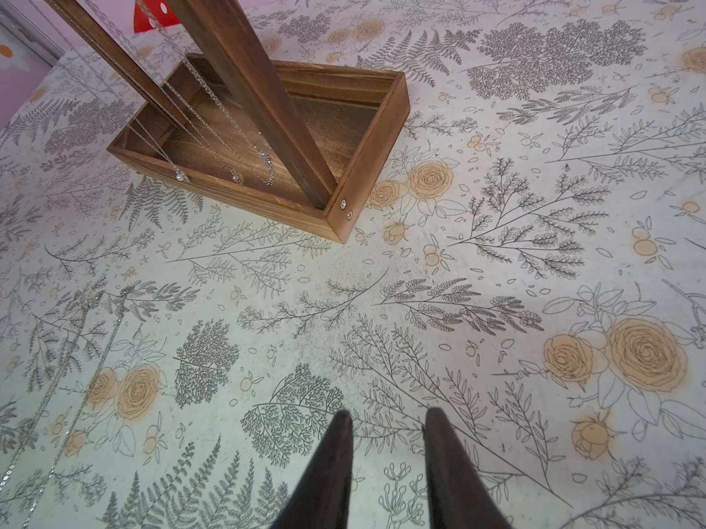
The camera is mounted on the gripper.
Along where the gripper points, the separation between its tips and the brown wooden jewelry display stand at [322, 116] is 289 millimeters.
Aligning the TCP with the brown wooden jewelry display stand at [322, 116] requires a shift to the left.
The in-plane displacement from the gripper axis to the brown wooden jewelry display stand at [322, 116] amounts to 72 millimeters left and 73 millimeters up.
